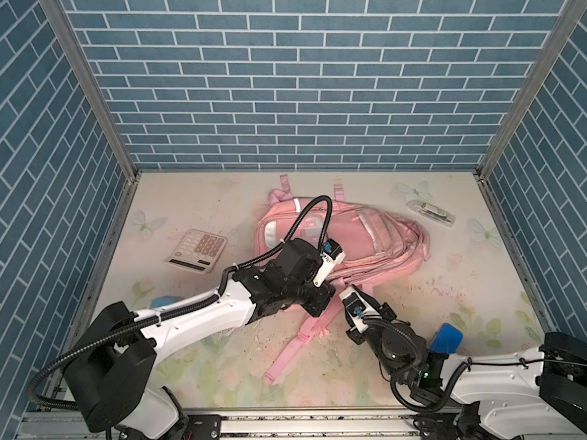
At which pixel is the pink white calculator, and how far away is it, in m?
(197, 250), 1.011 m
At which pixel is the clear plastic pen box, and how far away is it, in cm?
(436, 213), 111.4 cm
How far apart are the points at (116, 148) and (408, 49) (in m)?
0.910
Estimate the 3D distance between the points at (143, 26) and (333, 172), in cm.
68.8
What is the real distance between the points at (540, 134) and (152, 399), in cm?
109.4
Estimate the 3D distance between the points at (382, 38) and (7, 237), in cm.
93.7
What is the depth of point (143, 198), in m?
1.166
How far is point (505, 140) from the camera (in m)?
1.161
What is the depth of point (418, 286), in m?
0.975
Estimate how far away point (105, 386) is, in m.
0.426
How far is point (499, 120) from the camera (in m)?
1.131
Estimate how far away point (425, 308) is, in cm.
93.3
